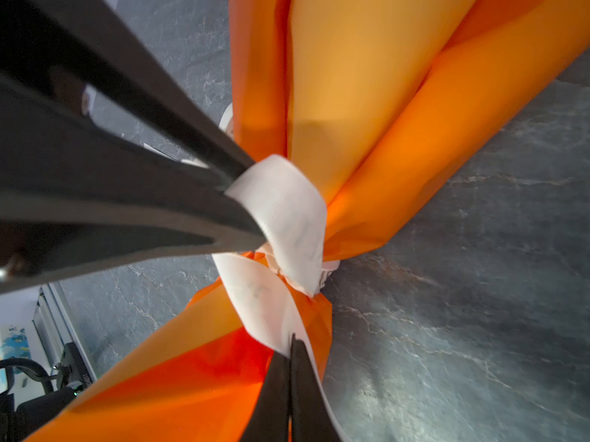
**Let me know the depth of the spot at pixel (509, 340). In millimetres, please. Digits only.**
117

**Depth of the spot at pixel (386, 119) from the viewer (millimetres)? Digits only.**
96

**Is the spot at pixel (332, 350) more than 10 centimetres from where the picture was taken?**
yes

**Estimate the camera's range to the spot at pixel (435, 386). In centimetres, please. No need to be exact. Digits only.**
13

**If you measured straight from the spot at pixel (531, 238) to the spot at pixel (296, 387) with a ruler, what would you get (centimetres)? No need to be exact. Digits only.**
12

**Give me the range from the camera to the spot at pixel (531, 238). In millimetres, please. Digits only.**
115

